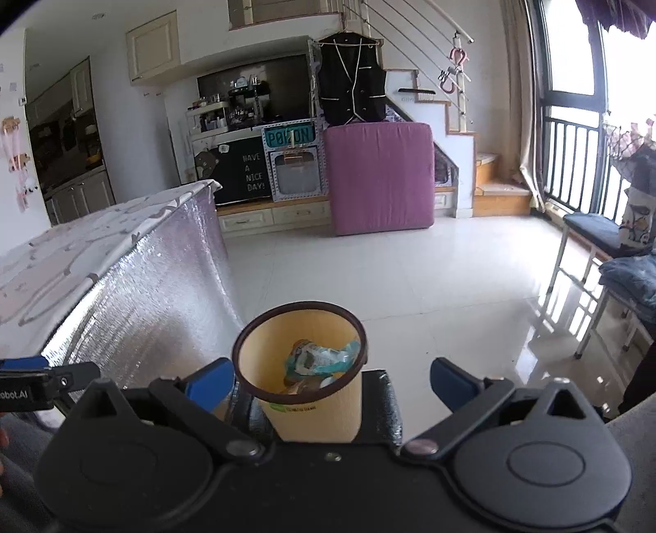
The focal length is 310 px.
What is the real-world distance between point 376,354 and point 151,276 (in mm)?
928

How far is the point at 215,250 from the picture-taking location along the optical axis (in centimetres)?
72.4

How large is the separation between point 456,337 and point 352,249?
0.96 m

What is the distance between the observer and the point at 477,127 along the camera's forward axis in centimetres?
223.9

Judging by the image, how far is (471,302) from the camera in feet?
4.53

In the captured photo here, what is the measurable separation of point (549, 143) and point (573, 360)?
2007 millimetres

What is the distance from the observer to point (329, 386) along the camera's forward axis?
0.46 meters

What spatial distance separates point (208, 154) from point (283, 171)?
631 mm

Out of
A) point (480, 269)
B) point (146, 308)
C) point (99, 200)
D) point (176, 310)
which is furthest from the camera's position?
point (99, 200)

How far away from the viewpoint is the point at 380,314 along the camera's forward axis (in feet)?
4.56

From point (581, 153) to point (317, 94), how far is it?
2029mm

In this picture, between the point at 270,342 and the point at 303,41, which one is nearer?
the point at 270,342

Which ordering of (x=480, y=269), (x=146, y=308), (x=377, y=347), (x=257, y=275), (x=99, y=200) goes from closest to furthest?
1. (x=146, y=308)
2. (x=377, y=347)
3. (x=480, y=269)
4. (x=257, y=275)
5. (x=99, y=200)

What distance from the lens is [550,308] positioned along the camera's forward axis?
1.25 metres

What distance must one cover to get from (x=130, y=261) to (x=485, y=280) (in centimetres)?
159.6

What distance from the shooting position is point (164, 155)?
2.19m

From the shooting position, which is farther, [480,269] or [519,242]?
[519,242]

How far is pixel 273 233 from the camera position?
7.596ft

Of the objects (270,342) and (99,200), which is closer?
(270,342)

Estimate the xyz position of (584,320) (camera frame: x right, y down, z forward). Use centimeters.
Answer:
(122.5, 17.5, 112.8)

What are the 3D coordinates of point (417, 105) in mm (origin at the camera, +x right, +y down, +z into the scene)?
(566, -1240, 1804)

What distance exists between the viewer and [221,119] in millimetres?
1950

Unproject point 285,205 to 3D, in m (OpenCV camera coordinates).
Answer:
(-0.375, -0.590, 2.206)
